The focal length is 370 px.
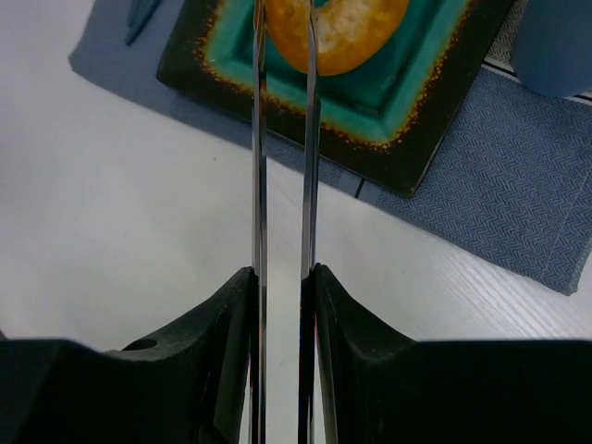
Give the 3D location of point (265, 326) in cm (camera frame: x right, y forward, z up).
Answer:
(-2.4, 27.9, -7.7)

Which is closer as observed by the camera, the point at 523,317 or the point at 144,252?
the point at 523,317

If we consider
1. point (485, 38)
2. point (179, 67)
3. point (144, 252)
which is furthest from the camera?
point (144, 252)

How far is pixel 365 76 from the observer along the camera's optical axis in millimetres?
249

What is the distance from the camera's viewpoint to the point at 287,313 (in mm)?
280

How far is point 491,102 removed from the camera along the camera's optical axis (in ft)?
0.773

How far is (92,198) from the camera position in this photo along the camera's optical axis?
31.3cm

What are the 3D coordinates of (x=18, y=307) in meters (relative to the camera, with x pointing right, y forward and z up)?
(-0.258, 0.334, -0.077)

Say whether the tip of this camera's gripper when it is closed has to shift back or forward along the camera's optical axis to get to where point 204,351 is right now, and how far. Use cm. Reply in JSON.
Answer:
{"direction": "back", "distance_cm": 8.0}

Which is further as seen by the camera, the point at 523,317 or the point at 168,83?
the point at 168,83

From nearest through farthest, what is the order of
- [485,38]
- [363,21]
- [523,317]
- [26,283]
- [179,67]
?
[363,21], [485,38], [523,317], [179,67], [26,283]

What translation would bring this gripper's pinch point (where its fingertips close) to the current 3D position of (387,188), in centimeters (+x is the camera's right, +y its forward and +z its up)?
(6.3, 8.9, 4.3)

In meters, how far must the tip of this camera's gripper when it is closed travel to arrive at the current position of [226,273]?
0.151

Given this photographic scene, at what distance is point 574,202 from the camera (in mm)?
223

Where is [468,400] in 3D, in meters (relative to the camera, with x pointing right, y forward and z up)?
(0.014, 0.030, -0.015)

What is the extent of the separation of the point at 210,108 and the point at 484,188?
20.0 centimetres

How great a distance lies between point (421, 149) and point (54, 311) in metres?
0.338

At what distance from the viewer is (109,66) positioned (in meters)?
0.299

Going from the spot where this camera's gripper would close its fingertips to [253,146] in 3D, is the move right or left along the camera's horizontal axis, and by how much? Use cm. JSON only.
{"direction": "left", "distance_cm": 2.7}

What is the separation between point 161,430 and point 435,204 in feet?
0.728

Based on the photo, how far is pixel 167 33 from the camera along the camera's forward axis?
286 millimetres

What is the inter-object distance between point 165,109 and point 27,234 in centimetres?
17.7

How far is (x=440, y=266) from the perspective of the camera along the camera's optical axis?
0.838 feet

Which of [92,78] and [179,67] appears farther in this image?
[92,78]

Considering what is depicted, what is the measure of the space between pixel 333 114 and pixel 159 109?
0.142 metres

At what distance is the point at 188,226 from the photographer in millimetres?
295

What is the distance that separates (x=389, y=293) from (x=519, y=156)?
0.124 meters
